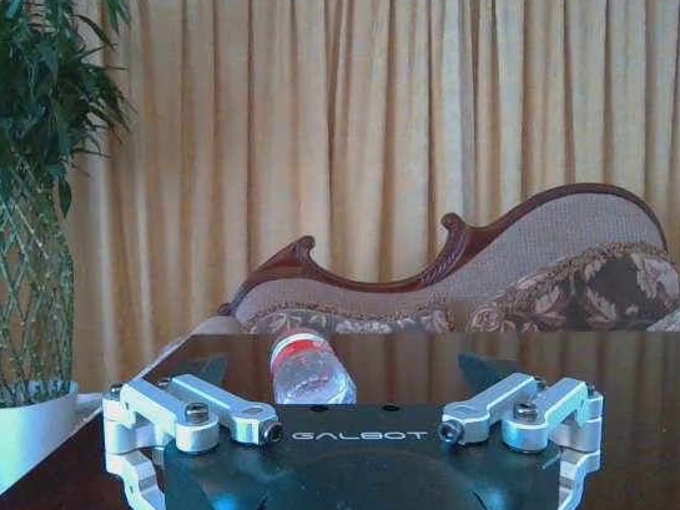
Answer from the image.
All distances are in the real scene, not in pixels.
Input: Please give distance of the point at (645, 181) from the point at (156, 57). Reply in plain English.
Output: Close to 2.45 m.
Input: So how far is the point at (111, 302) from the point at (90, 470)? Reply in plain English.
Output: I get 2.27 m.
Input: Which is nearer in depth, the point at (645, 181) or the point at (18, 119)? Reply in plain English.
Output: The closer one is the point at (18, 119).
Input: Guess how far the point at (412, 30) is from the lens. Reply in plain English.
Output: Close to 2.35 m.
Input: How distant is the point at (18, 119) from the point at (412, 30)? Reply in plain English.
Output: They're about 1.73 m apart.
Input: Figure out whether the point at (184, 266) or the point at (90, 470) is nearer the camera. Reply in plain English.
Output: The point at (90, 470) is closest.
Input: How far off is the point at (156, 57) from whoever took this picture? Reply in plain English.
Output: Close to 2.33 m.
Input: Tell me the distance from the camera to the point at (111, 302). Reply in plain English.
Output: Its depth is about 2.39 m.
